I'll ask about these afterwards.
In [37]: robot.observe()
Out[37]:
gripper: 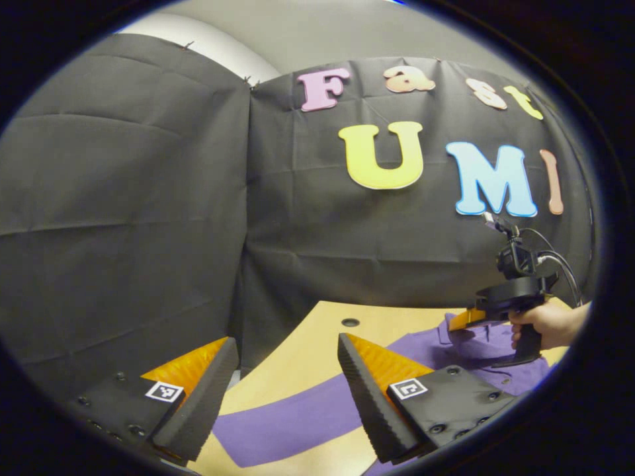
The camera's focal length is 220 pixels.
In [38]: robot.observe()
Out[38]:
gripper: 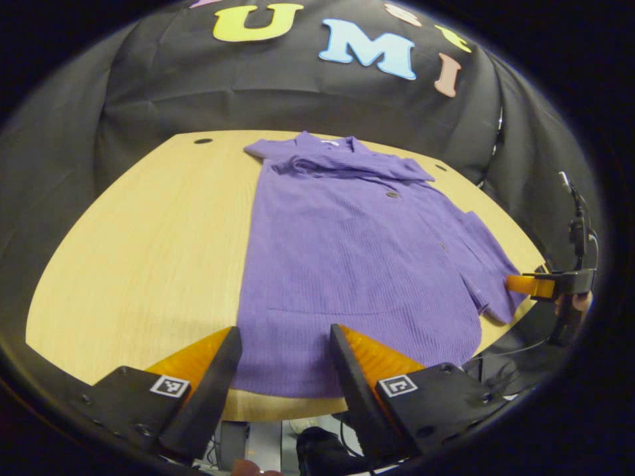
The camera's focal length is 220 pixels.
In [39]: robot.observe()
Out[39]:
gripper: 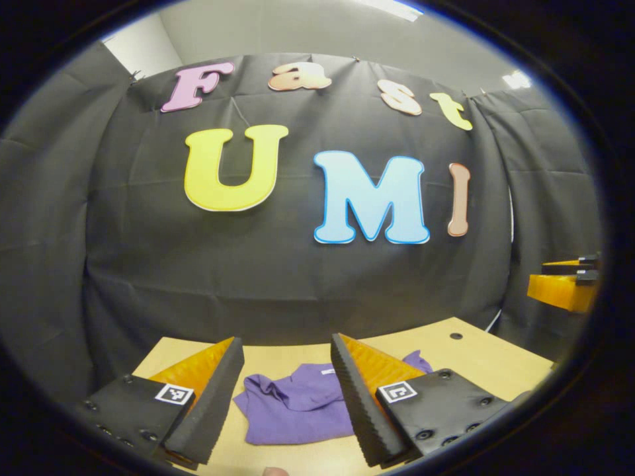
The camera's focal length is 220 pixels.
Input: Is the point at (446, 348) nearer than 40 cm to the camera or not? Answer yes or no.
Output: No.
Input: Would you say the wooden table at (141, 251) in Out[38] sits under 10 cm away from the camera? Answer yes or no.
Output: No.
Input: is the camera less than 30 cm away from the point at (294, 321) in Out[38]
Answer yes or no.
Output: Yes.
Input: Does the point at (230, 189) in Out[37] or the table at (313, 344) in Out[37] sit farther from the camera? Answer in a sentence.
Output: The point at (230, 189) in Out[37] is the more distant one.
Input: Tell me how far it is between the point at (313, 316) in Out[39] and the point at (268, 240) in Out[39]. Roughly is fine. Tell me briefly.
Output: About 31 cm.
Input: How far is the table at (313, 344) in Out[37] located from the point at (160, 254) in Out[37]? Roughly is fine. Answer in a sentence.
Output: They're about 64 cm apart.
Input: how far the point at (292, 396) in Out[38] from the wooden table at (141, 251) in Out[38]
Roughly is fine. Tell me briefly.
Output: Best guess: 24 cm.
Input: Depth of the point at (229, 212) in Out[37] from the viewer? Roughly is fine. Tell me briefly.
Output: Roughly 102 cm from the viewpoint.
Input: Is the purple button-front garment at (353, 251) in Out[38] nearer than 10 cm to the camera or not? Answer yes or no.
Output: No.
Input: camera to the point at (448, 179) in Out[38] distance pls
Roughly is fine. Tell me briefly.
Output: Depth: 65 cm.
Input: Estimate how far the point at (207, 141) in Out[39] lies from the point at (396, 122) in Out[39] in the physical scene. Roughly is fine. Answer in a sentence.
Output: They're about 74 cm apart.
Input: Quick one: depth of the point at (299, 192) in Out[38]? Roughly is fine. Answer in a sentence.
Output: That's 33 cm.
